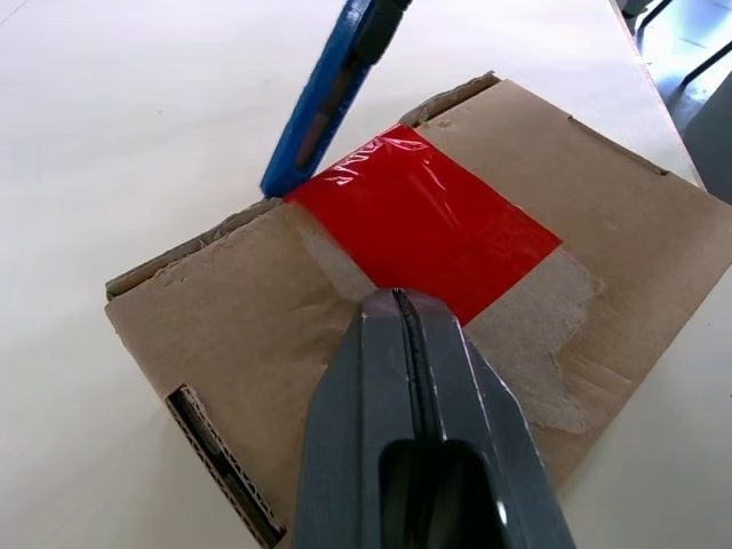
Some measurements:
distance camera to the surface at [201, 259]: 0.110 m
depth to the surface at [507, 412]: 0.063 m
real distance the surface at [230, 451] to the surface at [507, 412]: 0.053 m
camera depth of the surface at [180, 278]: 0.106 m
distance camera to the surface at [230, 451]: 0.085 m
the surface at [504, 195] distance from lens: 0.128 m
depth reading for the surface at [490, 225]: 0.122 m
the surface at [533, 169] z-depth: 0.135 m
